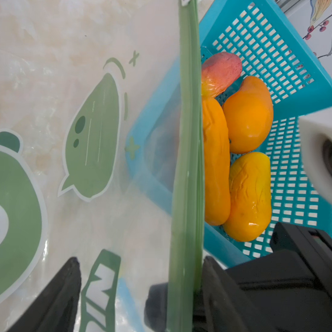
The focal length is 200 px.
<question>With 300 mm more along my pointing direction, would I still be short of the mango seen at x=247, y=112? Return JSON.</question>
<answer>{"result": false}</answer>
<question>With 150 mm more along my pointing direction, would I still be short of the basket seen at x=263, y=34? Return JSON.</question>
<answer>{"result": true}</answer>
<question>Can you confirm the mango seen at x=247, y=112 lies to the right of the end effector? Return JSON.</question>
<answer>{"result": true}</answer>
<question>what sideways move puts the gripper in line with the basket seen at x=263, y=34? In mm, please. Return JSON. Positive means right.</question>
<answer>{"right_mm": 197}</answer>
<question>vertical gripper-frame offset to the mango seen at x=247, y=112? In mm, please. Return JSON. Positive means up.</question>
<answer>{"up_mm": 8}</answer>
